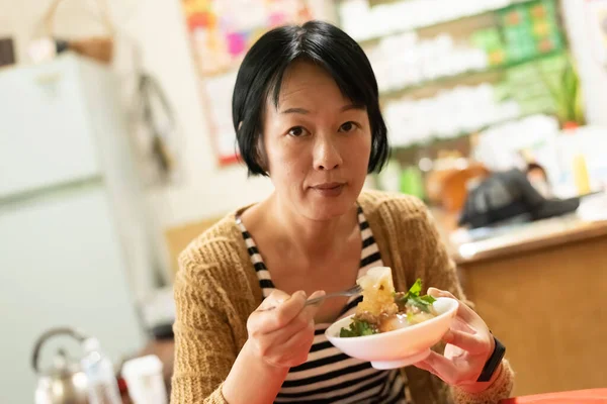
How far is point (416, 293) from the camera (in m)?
0.967
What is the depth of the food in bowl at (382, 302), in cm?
95.4
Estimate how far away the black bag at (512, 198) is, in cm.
211.5
